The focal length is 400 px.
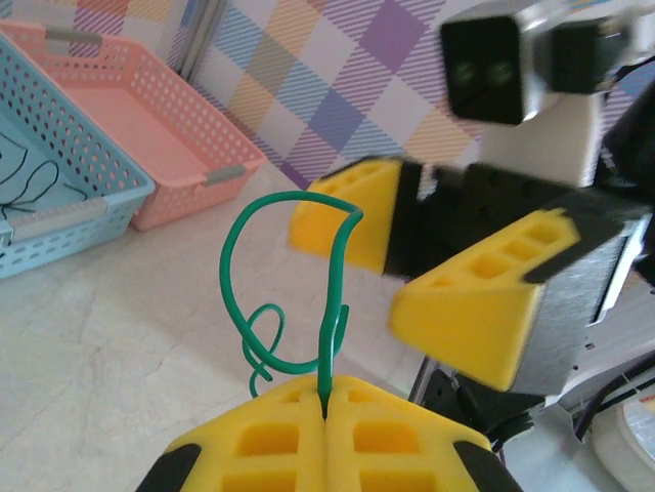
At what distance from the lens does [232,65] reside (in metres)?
0.82

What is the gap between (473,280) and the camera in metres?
0.11

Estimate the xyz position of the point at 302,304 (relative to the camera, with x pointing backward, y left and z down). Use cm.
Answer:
(-53.8, 2.6, 7.7)

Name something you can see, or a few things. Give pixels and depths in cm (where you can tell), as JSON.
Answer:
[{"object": "green cable", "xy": [229, 269]}, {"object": "blue basket", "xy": [72, 195]}, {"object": "pink basket", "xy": [164, 164], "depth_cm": 57.4}]

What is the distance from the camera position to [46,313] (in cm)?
34.6

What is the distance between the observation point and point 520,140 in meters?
0.16

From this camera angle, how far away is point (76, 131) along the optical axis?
43.2 centimetres

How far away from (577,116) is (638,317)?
0.36 metres

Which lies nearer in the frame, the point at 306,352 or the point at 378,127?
the point at 306,352

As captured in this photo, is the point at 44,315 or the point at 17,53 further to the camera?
the point at 17,53

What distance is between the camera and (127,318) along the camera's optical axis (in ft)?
1.26

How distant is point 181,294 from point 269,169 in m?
0.37

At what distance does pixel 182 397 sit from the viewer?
36.1 centimetres

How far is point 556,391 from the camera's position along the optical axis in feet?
0.42

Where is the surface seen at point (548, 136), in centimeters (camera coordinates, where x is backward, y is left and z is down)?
(-15.6, -8.9, -4.3)

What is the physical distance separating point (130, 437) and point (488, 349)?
12.25 inches

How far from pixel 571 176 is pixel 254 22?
2.545 feet

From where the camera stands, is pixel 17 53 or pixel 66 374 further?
pixel 17 53
